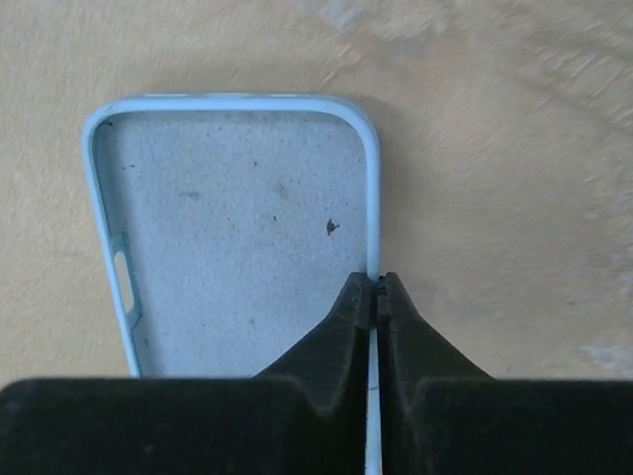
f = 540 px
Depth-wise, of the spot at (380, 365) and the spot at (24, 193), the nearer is the spot at (380, 365).
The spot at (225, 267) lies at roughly 17cm from the camera.
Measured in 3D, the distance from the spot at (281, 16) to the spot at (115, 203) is 7cm.
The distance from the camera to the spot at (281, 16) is 14cm.
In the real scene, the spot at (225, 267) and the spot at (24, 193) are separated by 6cm, point to point.
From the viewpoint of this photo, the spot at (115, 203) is 16cm away.
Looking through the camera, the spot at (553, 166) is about 15cm away.
